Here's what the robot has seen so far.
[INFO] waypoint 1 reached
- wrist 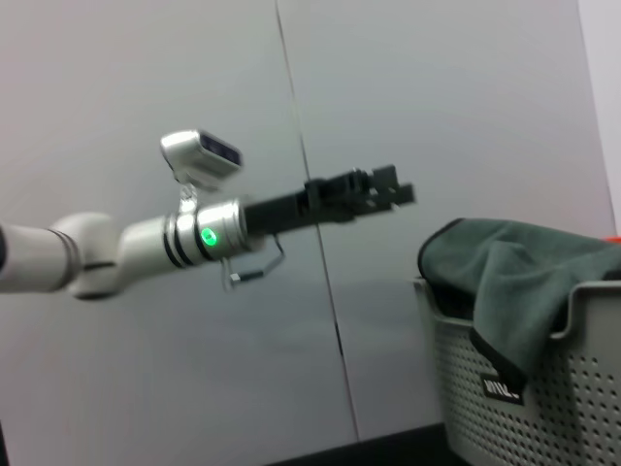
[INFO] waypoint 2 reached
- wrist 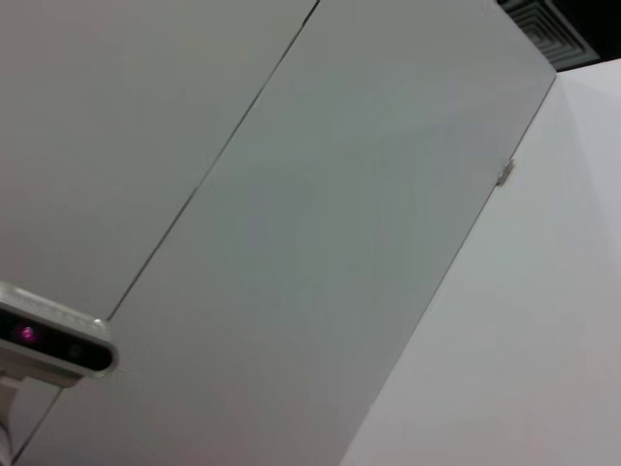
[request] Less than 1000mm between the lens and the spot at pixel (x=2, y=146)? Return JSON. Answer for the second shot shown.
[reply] {"estimate": true}
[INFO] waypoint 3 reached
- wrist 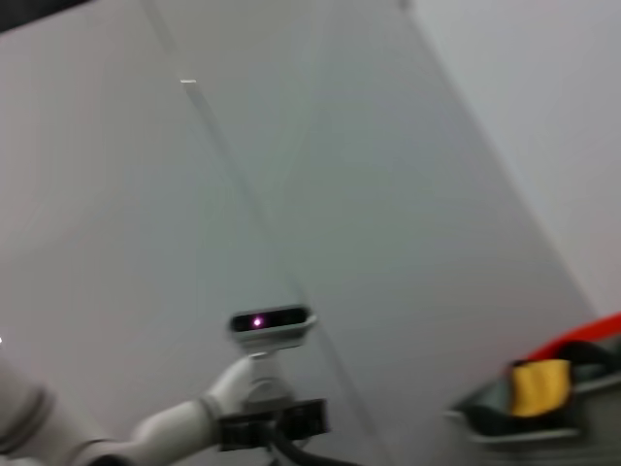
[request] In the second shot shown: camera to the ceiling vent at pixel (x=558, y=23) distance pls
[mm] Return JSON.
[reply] {"estimate_mm": 2944}
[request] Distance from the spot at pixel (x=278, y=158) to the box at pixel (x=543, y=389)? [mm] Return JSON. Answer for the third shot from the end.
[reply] {"estimate_mm": 395}
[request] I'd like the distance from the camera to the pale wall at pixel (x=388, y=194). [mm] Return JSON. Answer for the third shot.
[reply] {"estimate_mm": 922}
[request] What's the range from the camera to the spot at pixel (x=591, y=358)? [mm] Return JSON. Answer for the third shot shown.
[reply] {"estimate_mm": 710}
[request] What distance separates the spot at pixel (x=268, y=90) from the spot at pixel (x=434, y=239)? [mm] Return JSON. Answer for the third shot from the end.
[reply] {"estimate_mm": 277}
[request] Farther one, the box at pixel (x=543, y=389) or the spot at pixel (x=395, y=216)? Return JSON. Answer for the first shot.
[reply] {"estimate": "spot at pixel (x=395, y=216)"}
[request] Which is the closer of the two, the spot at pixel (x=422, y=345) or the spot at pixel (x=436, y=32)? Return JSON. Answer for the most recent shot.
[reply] {"estimate": "spot at pixel (x=422, y=345)"}
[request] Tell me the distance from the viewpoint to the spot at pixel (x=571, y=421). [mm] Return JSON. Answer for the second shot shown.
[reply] {"estimate_mm": 638}
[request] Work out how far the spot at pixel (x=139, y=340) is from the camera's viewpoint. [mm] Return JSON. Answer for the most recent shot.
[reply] {"estimate_mm": 799}
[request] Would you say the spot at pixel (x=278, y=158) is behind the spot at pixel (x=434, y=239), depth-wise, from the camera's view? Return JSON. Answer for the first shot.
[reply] {"estimate": true}
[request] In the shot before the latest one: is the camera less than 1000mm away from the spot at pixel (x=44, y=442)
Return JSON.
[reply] {"estimate": true}
